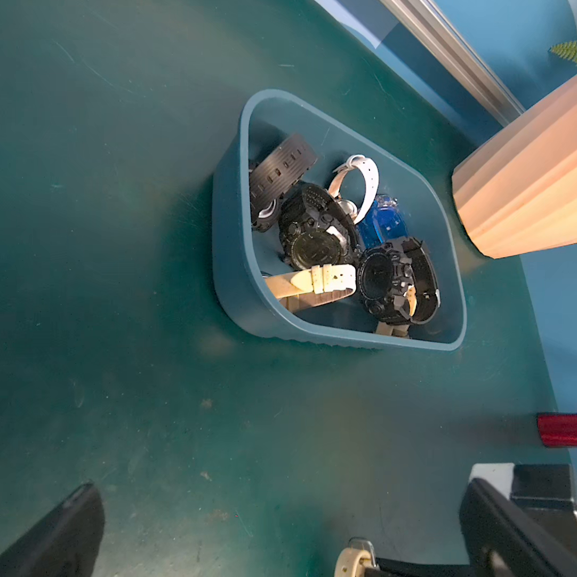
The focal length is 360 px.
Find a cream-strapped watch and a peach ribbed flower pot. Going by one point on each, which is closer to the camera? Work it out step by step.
Cream-strapped watch: pixel (312, 287), depth: about 23.0 cm
Peach ribbed flower pot: pixel (543, 192), depth: about 44.0 cm
Depths: 23.0 < 44.0
Closer: cream-strapped watch
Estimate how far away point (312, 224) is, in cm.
25.9
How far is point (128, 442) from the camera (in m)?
0.191
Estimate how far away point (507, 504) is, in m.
0.081
